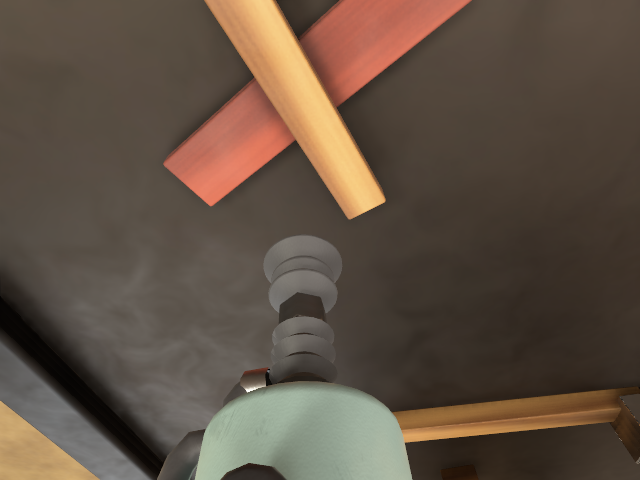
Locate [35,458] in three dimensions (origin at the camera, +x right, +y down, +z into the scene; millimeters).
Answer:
(-1445, 1110, 1988)

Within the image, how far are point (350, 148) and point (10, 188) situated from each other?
0.253m

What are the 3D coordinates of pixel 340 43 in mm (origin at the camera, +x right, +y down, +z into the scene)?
(12, -114, 228)

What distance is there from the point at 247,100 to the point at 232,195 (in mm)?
80

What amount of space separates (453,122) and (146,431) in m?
0.501

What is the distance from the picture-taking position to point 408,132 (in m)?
0.275

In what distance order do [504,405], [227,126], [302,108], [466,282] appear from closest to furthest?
[302,108], [227,126], [466,282], [504,405]

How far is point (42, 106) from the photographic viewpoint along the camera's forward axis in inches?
10.07

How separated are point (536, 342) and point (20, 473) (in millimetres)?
2707

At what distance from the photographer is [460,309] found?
1.258 ft

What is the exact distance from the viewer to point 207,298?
1.189 ft

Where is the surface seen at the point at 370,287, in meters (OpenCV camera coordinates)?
(0.047, 0.044, 0.362)

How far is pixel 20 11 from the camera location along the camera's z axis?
224 millimetres

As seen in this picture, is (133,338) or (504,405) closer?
(133,338)

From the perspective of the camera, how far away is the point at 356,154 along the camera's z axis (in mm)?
249

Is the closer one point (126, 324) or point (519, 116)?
point (519, 116)

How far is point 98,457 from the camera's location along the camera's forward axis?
1.523ft

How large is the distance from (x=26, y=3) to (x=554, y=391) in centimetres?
60.7

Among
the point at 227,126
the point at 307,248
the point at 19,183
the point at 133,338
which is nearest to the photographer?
the point at 307,248

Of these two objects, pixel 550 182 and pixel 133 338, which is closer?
pixel 550 182

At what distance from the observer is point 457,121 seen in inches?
10.70

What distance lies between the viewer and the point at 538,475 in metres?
0.611

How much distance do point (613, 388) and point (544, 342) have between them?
14.8 cm
